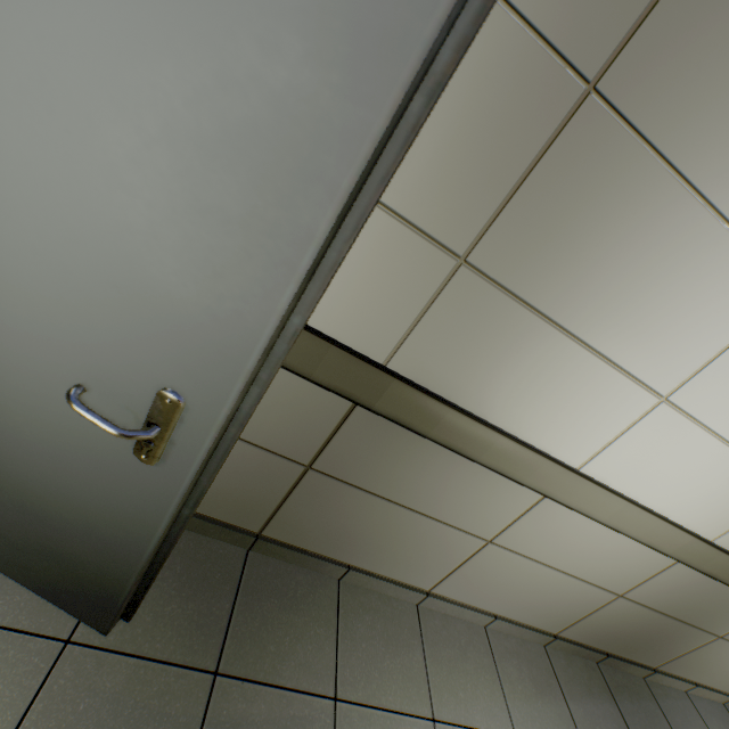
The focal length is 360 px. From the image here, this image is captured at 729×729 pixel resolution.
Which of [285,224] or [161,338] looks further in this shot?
[161,338]

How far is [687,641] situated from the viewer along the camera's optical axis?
2395mm

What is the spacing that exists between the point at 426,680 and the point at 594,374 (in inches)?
63.6

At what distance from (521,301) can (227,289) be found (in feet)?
3.01

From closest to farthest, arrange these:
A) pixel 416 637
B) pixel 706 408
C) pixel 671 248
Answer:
pixel 671 248 → pixel 706 408 → pixel 416 637

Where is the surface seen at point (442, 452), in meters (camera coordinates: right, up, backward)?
(0.32, -0.36, -1.50)

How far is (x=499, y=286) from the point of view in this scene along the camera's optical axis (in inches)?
45.5

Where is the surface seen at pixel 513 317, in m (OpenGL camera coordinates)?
(0.49, 0.16, -1.21)

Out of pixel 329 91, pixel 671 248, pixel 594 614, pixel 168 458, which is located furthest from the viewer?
pixel 594 614

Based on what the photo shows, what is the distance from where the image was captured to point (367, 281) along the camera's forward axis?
1.13 metres

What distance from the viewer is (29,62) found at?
60 cm

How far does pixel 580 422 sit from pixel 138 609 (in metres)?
1.82

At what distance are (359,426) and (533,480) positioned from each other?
0.78m

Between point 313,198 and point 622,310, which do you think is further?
point 622,310

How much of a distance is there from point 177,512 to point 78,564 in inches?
17.7

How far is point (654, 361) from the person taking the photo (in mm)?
1312

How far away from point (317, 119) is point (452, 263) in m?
0.66

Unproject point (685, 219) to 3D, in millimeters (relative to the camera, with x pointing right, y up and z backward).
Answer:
(942, 426, -1070)

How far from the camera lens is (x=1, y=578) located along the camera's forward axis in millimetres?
1215

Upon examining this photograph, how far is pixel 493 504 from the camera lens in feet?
5.47

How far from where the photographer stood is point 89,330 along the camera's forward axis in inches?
30.4

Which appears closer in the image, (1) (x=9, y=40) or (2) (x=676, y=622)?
(1) (x=9, y=40)

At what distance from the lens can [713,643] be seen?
7.92 ft
